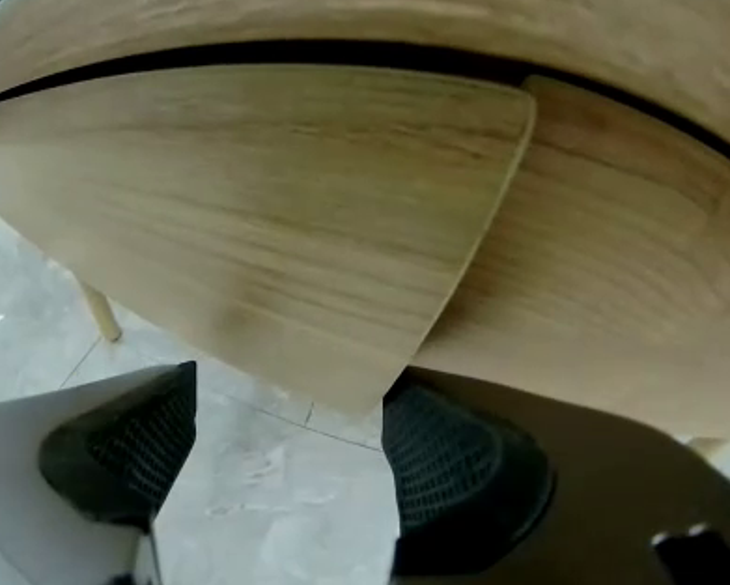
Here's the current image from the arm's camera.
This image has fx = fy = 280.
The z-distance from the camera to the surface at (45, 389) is 29.7 centimeters.
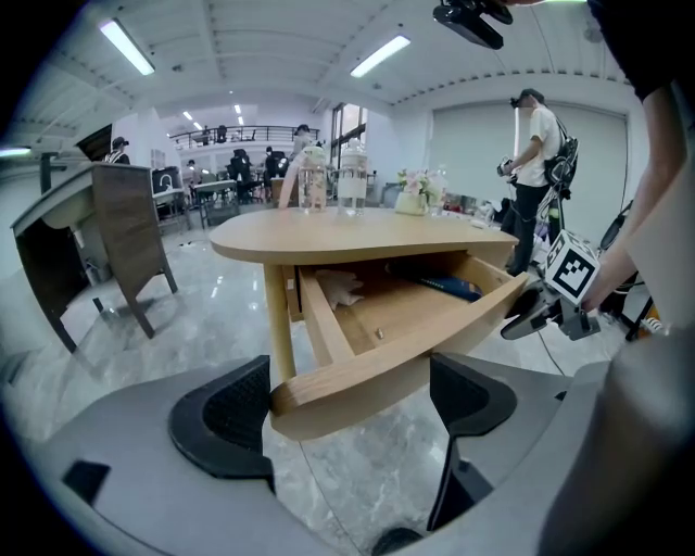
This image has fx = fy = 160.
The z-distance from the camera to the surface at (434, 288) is 30.4 centimeters.
